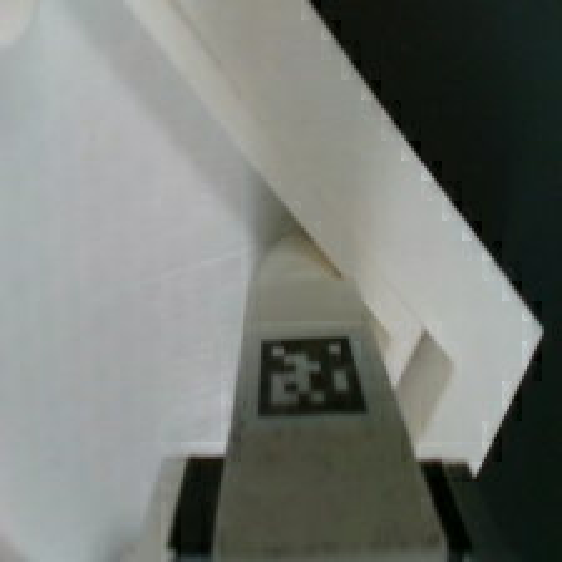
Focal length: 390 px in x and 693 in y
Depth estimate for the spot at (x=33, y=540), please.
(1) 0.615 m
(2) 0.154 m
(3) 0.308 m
(2) 0.154 m
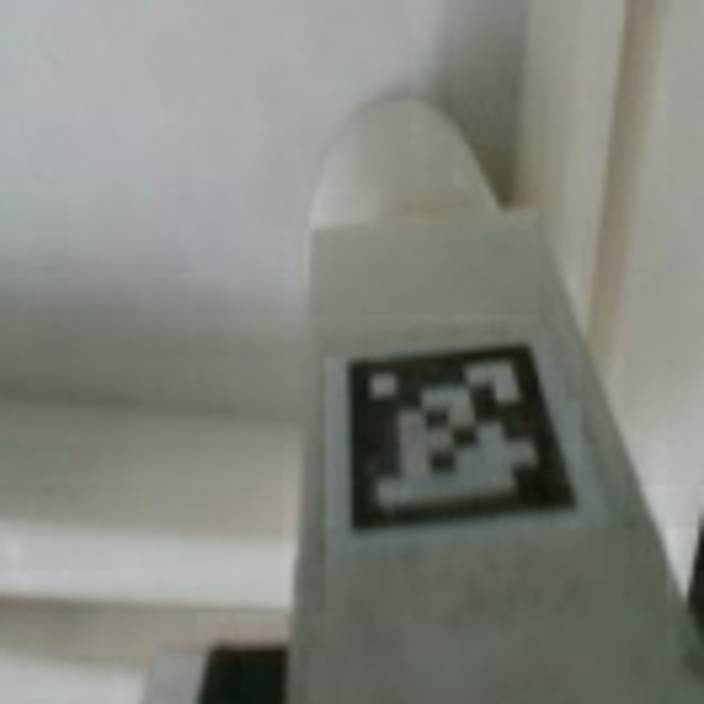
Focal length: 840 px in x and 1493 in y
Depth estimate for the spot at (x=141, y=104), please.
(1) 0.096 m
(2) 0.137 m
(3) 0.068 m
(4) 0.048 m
(2) 0.137 m
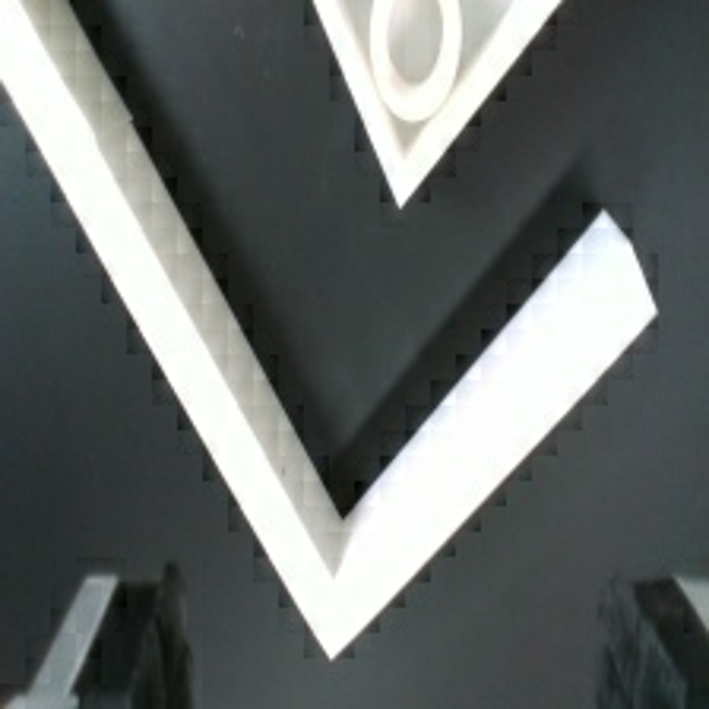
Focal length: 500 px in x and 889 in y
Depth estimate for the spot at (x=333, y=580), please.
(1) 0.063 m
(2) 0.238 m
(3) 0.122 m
(2) 0.238 m
